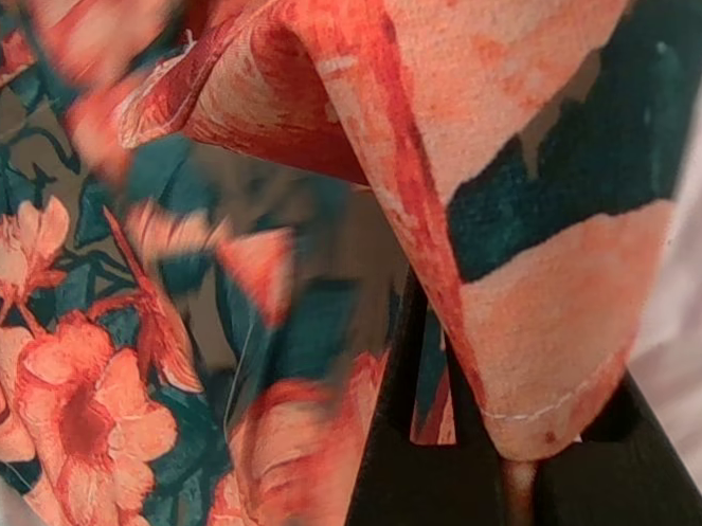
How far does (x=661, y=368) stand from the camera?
0.22 meters

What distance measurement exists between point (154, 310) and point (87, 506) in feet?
0.34

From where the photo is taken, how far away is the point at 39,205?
0.36 m

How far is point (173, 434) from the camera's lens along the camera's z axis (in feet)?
1.05

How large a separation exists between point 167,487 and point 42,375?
9.6 cm

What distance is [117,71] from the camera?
1.035 ft

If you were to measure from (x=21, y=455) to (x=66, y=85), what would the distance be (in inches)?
7.85

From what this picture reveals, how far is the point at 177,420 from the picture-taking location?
0.32 meters

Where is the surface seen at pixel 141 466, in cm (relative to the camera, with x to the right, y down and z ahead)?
(-9.4, 9.3, 32.4)

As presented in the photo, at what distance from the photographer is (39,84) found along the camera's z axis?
1.165 ft

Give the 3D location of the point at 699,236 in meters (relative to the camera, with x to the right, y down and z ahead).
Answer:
(0.122, -0.009, 0.225)

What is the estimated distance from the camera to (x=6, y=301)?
0.37 m

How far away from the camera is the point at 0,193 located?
37.2 centimetres

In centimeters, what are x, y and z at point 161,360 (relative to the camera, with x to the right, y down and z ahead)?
(-8.5, 4.4, 32.3)

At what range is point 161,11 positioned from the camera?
0.31 m
